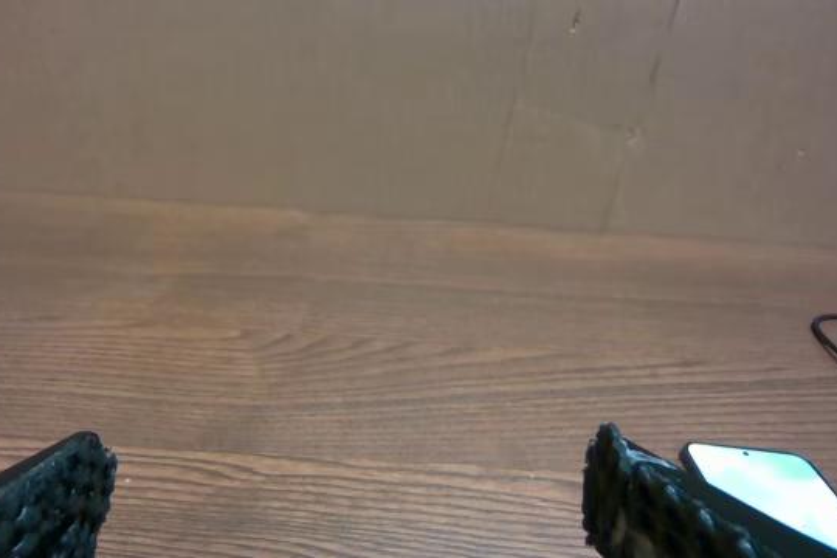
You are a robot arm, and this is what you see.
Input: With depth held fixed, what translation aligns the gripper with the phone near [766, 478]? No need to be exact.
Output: 0.25 metres to the right, 0.16 metres down.
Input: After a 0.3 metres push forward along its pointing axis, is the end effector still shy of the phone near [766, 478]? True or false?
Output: False.
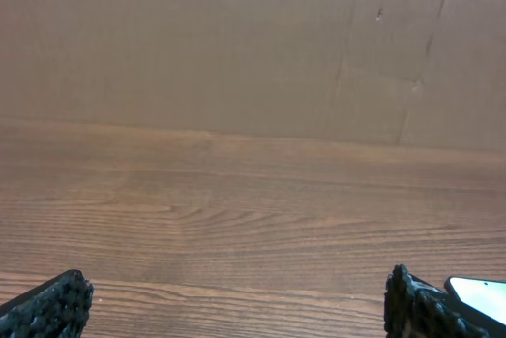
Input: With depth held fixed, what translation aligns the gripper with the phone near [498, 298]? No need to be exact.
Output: 0.25 metres to the right, 0.16 metres down.
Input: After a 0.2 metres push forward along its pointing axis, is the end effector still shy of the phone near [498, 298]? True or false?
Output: False.
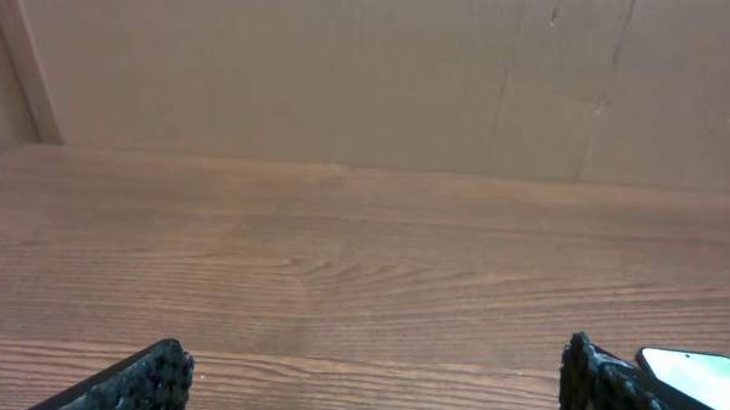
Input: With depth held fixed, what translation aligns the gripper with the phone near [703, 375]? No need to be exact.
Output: 0.25 metres to the right, 0.16 metres down.
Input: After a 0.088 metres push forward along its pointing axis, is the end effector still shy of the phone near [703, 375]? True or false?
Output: True.
